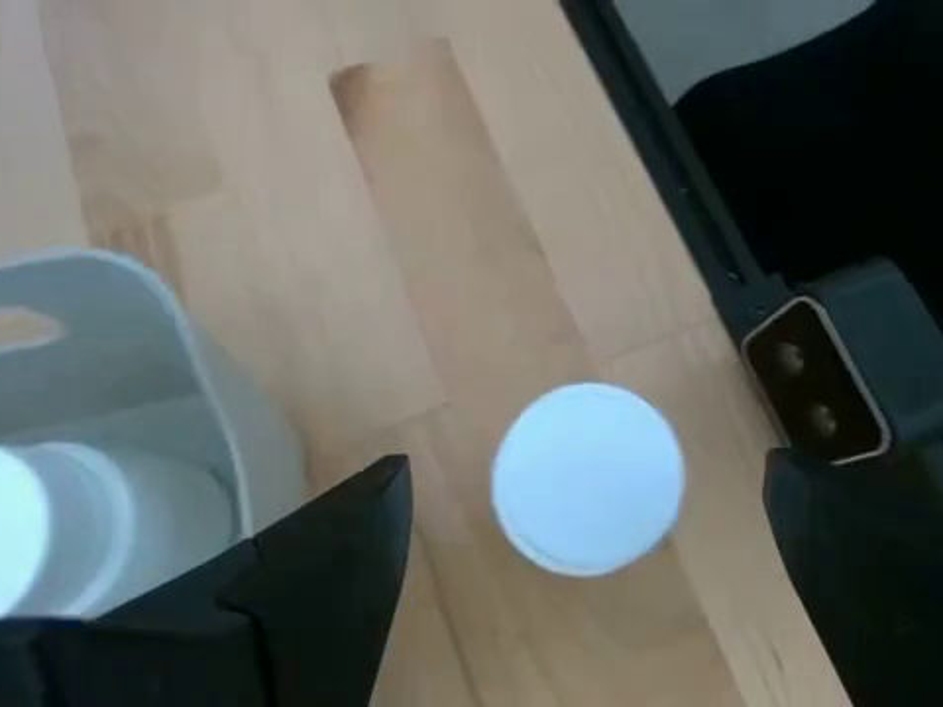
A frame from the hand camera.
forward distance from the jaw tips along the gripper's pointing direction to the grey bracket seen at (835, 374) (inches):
1.5
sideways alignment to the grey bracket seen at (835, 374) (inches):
2.4 to the right
